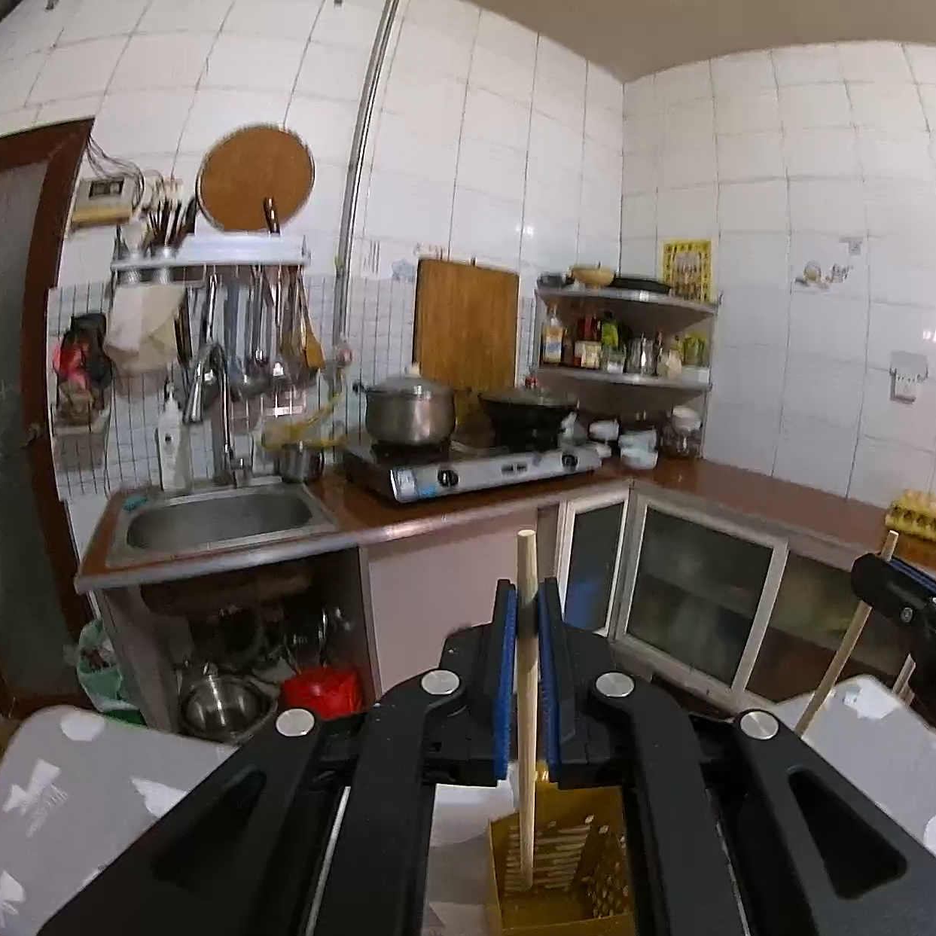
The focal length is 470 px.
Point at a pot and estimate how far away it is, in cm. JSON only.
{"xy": [410, 409], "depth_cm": 113.5}
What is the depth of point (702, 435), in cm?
187.0
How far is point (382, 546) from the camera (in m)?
0.98
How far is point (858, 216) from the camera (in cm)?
118.5
